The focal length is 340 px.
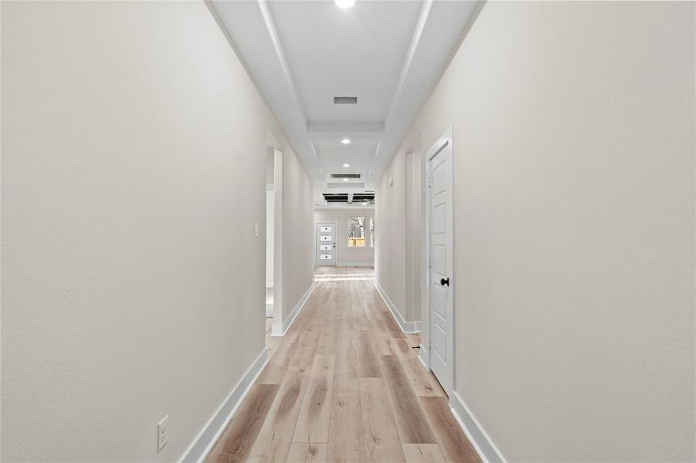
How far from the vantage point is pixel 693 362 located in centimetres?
76

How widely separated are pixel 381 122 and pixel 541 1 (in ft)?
9.76

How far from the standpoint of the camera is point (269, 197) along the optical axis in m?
7.50

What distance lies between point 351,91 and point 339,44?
0.85 meters

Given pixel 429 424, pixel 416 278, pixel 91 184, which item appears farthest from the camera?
pixel 416 278

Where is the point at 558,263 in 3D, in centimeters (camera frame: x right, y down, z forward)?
(77, 12, 122)

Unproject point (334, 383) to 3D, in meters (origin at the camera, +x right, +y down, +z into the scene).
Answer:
(-0.11, 1.27, 2.80)

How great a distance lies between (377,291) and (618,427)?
272 inches

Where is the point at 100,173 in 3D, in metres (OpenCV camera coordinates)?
(-0.80, -0.19, 1.08)

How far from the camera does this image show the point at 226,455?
1854 millimetres

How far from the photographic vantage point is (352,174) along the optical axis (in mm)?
7312

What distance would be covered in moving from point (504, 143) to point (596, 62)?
0.64 meters

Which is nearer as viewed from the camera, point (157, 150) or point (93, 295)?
point (93, 295)

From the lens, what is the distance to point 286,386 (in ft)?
9.04

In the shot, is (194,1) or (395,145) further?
(395,145)

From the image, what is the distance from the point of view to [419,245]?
4492mm

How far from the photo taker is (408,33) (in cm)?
237

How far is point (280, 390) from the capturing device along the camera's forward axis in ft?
8.86

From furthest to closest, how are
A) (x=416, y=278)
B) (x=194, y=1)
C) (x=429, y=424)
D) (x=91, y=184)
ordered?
(x=416, y=278) > (x=429, y=424) > (x=194, y=1) > (x=91, y=184)

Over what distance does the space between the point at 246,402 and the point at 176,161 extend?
1836mm

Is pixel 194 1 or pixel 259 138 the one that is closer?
pixel 194 1

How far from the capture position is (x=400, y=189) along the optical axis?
15.9 ft

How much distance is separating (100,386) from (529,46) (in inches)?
81.2
